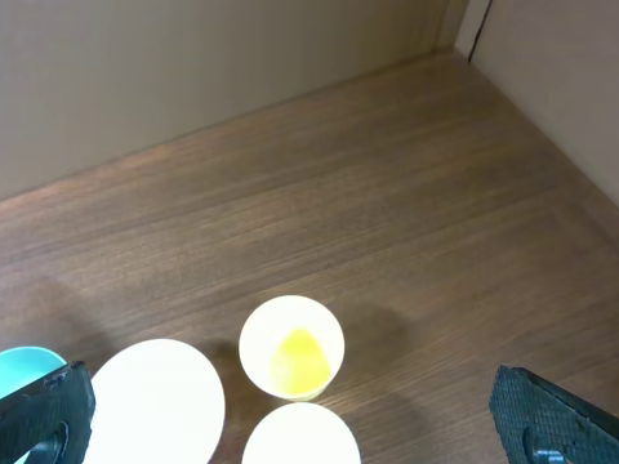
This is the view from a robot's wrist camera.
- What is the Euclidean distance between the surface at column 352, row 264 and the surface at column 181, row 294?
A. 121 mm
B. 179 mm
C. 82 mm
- B
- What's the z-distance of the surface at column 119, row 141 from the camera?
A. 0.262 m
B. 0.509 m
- B
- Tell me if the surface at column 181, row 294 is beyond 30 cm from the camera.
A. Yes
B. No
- A
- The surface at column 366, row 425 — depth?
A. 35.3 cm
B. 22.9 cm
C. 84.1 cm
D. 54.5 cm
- A
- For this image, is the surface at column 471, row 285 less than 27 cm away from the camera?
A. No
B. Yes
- A
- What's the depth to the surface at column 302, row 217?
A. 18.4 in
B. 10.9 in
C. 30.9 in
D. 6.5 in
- A
